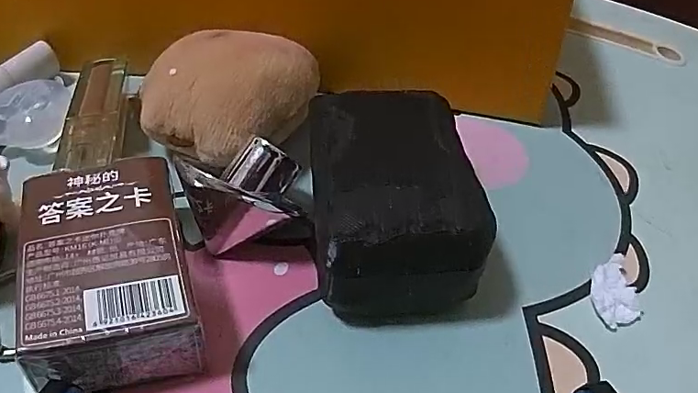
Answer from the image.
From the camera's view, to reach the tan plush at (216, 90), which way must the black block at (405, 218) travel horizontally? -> left
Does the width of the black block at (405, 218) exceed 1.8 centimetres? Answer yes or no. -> yes
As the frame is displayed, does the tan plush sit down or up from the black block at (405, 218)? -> up
